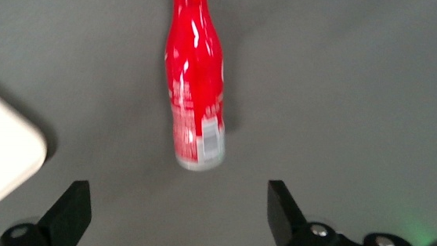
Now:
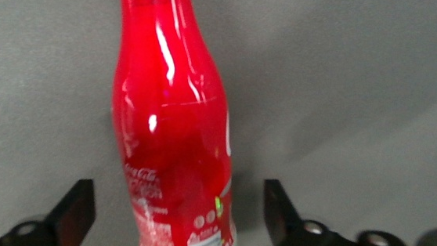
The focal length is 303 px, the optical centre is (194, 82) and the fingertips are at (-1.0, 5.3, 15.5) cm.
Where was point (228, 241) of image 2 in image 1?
[221, 127]
